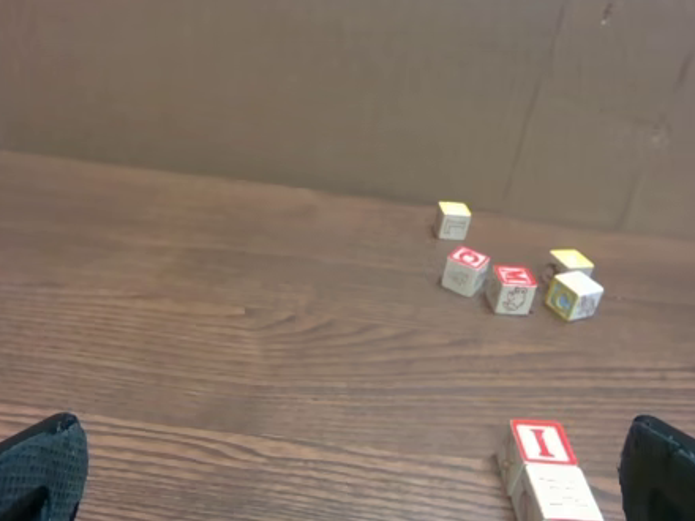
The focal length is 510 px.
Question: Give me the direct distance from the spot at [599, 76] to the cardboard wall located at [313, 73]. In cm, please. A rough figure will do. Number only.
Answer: 31

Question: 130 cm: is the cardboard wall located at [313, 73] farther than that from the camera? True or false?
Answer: False

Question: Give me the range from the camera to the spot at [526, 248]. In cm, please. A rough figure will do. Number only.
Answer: 55

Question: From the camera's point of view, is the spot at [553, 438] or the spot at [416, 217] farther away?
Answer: spot at [416, 217]

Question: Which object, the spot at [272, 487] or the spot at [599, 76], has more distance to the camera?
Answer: spot at [599, 76]

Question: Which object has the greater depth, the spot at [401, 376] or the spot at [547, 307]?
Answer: spot at [547, 307]

